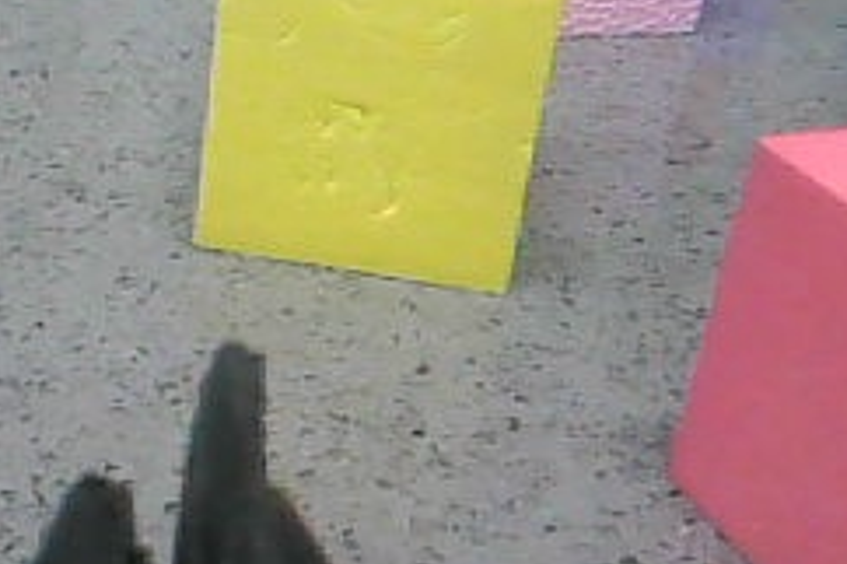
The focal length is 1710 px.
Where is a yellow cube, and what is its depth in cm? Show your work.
Position in the image: (390, 5)
Edges: (214, 47), (543, 94)
Size in pixels = sqrt((543 - 214)^2 + (94 - 47)^2) = 332 px
True size: about 5.9 cm
Distance from the camera = focal length * true size / size in pixels = 1710 * 5.9 / 332 = 30.4 cm
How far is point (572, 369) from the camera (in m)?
0.30
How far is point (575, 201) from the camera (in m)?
0.36
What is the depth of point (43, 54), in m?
0.41
